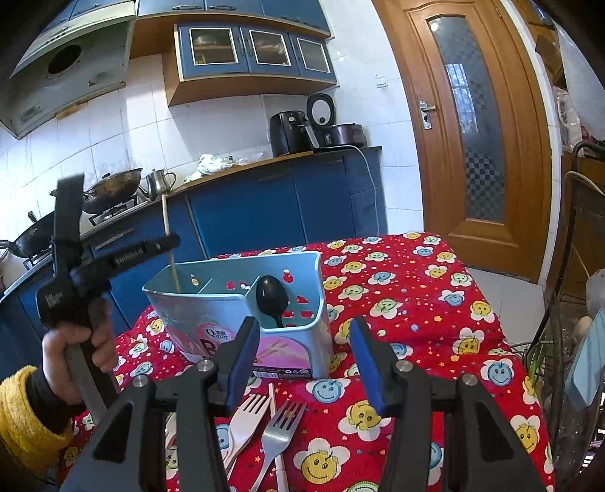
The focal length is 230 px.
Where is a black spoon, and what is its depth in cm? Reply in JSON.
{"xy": [272, 296], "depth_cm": 21.5}
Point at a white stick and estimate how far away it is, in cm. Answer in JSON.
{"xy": [280, 462], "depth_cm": 12.1}
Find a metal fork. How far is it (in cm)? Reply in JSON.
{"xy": [280, 429], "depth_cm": 14.4}
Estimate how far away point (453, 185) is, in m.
1.087
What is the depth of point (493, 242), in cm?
101.3
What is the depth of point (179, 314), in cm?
19.6
